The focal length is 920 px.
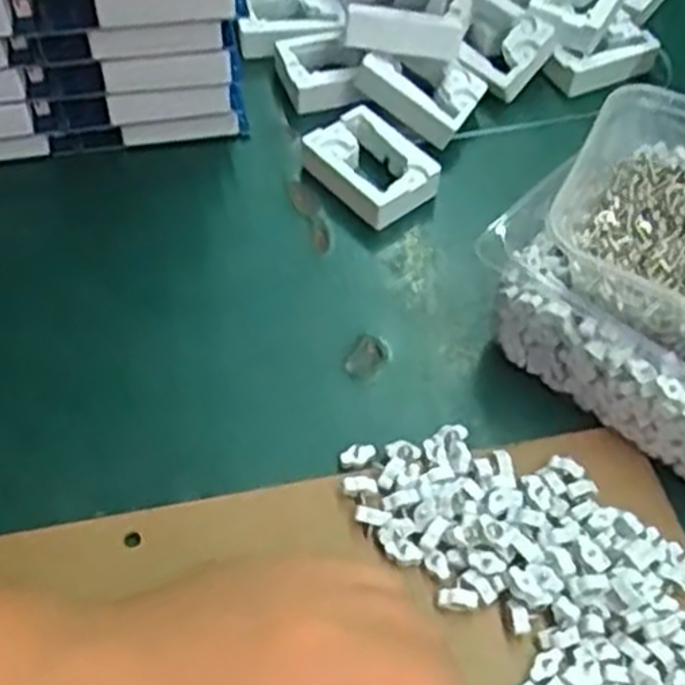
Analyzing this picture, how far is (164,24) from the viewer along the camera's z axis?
393 mm

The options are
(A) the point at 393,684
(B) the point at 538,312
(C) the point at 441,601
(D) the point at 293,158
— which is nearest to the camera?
(A) the point at 393,684

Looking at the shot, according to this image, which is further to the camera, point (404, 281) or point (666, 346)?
point (404, 281)

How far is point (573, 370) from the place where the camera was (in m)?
0.357

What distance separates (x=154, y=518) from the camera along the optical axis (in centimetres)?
33.4

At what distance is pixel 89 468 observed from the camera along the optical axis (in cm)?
34.7

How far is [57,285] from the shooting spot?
15.92 inches

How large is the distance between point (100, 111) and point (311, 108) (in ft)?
0.339

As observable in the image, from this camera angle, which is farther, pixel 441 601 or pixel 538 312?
pixel 538 312

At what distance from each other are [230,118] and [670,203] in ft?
0.675

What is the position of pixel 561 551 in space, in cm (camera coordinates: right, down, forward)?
(7.7, 7.4, 32.2)

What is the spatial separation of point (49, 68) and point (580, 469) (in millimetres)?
280

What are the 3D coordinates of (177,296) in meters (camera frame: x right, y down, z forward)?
(-0.072, -0.020, 0.403)

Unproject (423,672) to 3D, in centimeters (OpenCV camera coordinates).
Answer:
(2.2, 9.0, 24.6)

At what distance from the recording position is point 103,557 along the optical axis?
1.063 feet

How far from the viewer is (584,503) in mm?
336

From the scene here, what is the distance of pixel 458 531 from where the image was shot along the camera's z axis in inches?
12.75

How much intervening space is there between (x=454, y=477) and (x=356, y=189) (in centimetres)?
15.3

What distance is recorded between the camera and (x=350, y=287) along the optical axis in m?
0.407

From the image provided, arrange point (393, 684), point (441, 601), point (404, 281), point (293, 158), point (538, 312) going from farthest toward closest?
1. point (293, 158)
2. point (404, 281)
3. point (538, 312)
4. point (441, 601)
5. point (393, 684)

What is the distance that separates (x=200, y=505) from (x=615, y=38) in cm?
33.7

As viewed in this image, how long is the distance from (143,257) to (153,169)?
0.199ft
